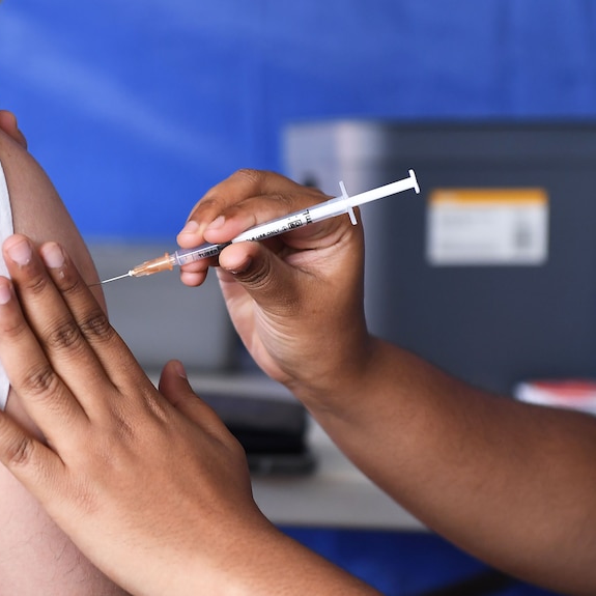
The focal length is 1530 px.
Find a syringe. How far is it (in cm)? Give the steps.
Position in the image: (274, 226)
Edge pixels: (100, 282), (417, 182)
Size in pixels = sqrt((417 - 100)^2 + (282 - 182)^2) = 332 px
Physical size: about 14.5 cm
Depth = focal length * physical size / size in pixels = 1530 * 14.5 / 332 = 66.8 cm
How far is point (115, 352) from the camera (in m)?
0.601
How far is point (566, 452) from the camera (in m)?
0.809
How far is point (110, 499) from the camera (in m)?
0.581
